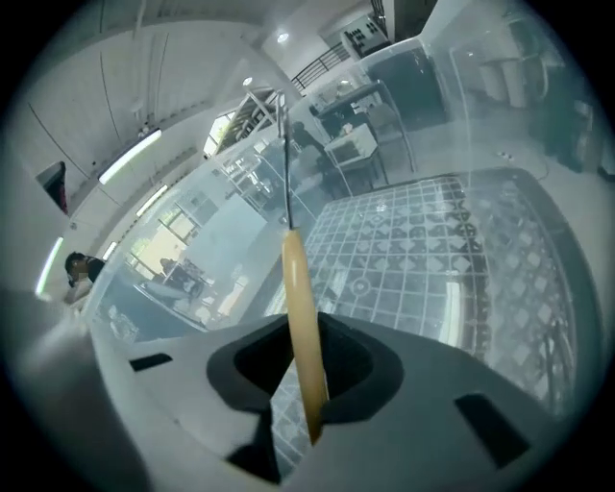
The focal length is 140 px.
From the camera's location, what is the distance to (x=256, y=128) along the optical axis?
173.7 cm

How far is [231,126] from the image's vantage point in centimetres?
184.1
